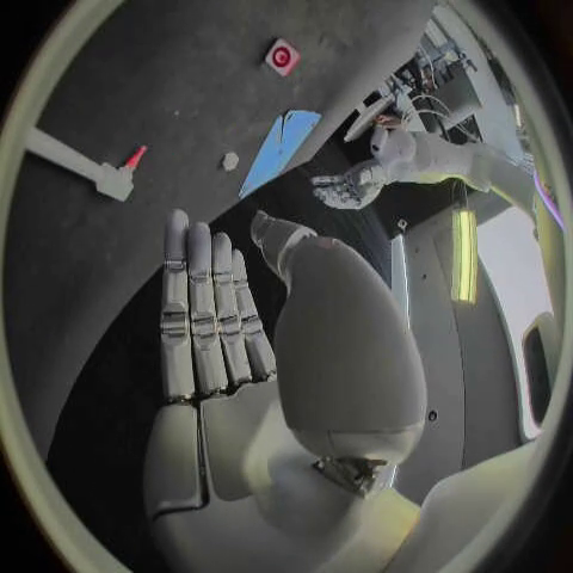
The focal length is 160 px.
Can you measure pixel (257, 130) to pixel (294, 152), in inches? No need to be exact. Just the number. 11
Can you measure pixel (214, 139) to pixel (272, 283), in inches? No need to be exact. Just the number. 28
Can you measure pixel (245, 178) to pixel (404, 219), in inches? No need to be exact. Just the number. 109
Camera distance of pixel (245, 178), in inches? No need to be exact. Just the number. 12
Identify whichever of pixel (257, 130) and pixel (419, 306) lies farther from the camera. pixel (419, 306)
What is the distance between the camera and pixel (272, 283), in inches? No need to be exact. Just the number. 33
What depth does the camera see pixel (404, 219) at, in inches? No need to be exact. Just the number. 82
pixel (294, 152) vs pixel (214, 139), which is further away pixel (294, 152)
